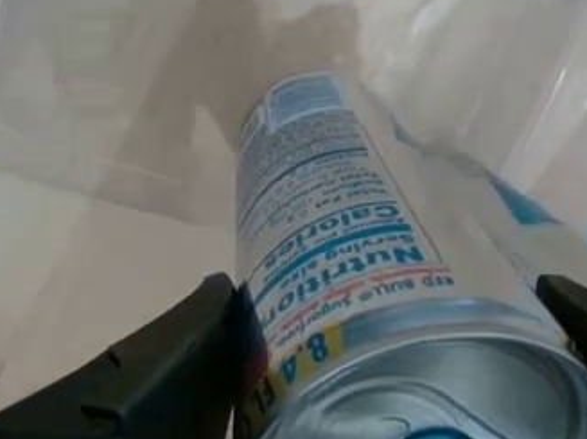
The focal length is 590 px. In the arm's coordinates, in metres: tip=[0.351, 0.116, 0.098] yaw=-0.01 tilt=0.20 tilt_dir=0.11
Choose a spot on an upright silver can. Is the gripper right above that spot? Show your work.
Upright silver can: at (340, 253)
Where the gripper would land: (392, 313)
Gap right in the picture: about -0.012 m
Gap up in the picture: about 0.019 m
Picture right, in the arm's axes = (cos(yaw), sin(yaw)) = (cos(-0.01), sin(-0.01)) = (1.000, -0.010)
Picture up, in the arm's axes = (-sin(yaw), cos(yaw)) = (0.010, 1.000)
Move = gap right * picture right + gap up * picture up = -0.012 * (1.000, -0.010) + 0.019 * (0.010, 1.000) = (-0.012, 0.019) m
New position = tip + move = (0.351, 0.116) + (-0.012, 0.019) = (0.339, 0.135) m
Distance to move = sqrt((-0.012)^2 + 0.019^2) = 0.022 m
Lined up (within 0.02 m)? 0.022 >= 0.02, so no
